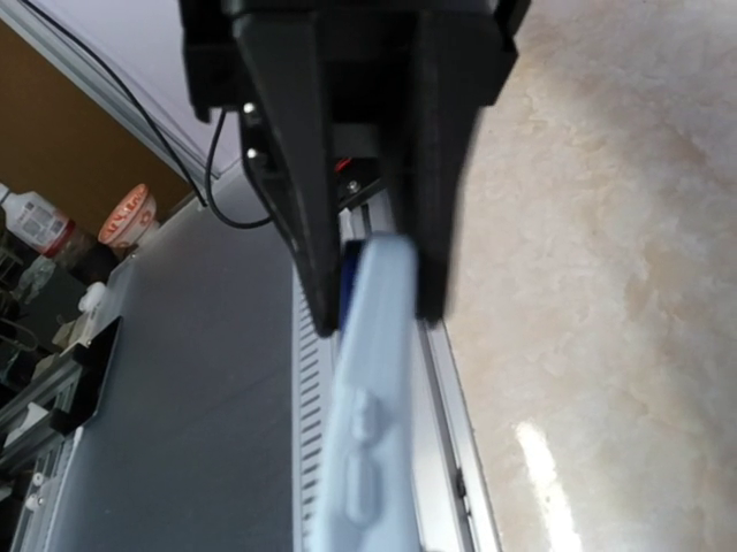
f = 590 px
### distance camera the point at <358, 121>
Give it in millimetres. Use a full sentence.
The point at <358, 121> has a depth from the camera of 185 millimetres.

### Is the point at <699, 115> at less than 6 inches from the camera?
no

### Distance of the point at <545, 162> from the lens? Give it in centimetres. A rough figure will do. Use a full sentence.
The z-distance from the camera to the point at <545, 162> is 40 centimetres.

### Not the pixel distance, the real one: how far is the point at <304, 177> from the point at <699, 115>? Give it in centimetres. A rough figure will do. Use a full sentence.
A straight line from the point at <304, 177> to the point at <699, 115> would be 31 centimetres long.

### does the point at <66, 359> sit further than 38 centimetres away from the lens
yes

